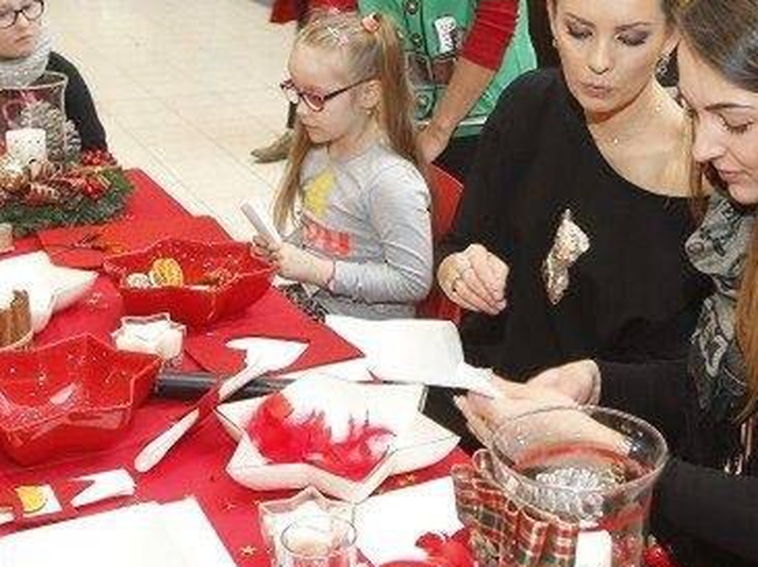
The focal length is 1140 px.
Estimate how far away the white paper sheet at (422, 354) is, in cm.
165.3
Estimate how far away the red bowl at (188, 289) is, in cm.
190.0
